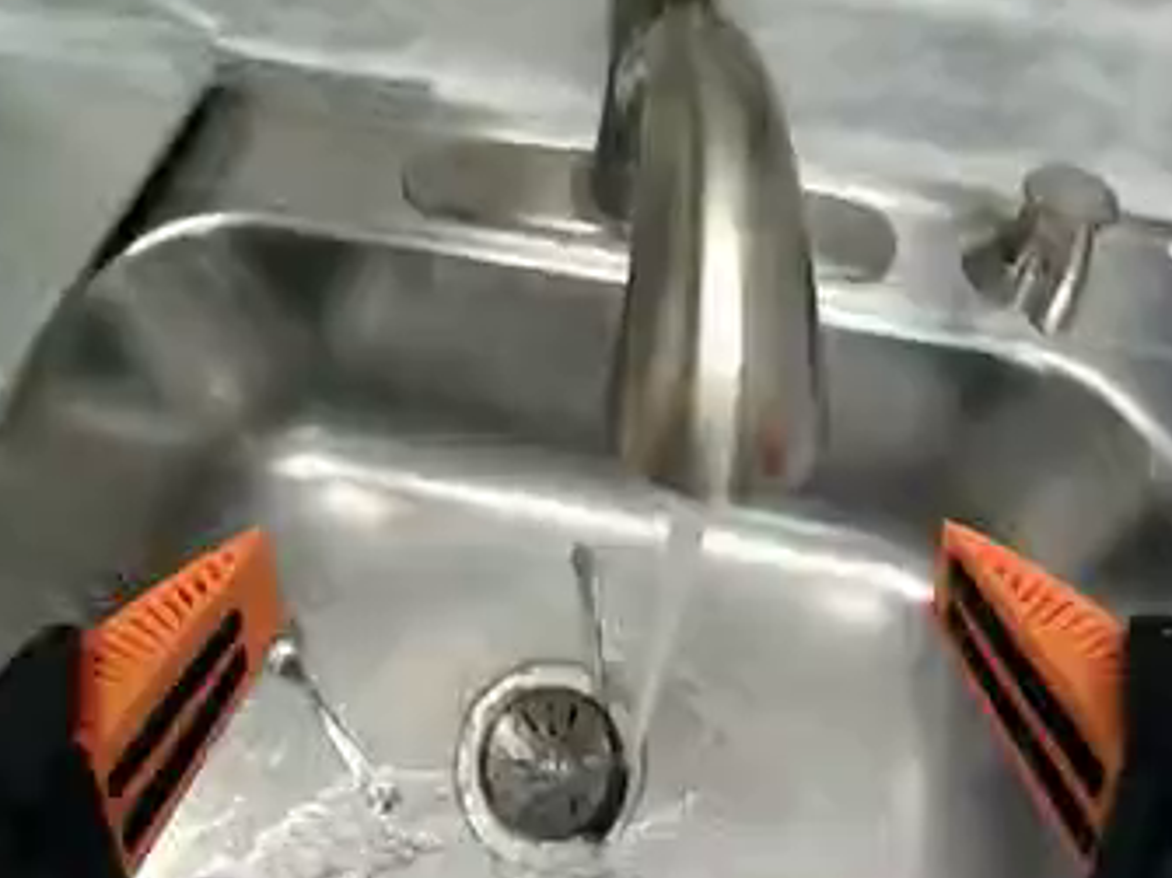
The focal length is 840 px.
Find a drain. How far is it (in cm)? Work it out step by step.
Position in the image: (544, 774)
Edge pixels: (460, 755), (624, 755)
Size in pixels = 624 - 460 = 164 px
Physical size ~ 10.0 cm
Depth = focal length * physical size / size in pixels = 840 * 10.0 / 164 = 51.2 cm
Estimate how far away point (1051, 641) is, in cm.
13.7
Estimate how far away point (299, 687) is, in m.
0.518
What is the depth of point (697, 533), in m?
0.558
